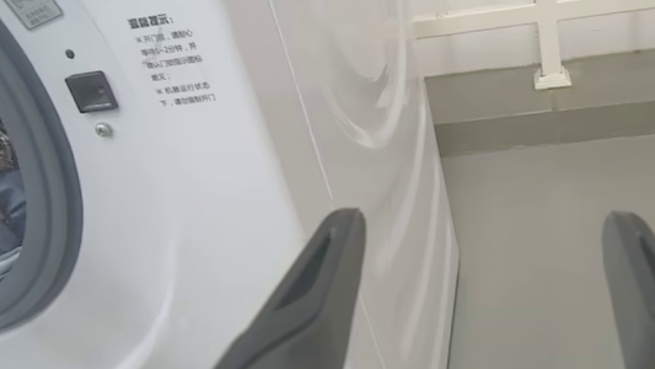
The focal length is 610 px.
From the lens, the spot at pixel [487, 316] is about 0.788m away.
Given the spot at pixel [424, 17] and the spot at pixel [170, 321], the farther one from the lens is the spot at pixel [424, 17].
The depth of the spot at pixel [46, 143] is 0.391m.
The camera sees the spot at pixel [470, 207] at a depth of 1.039m.
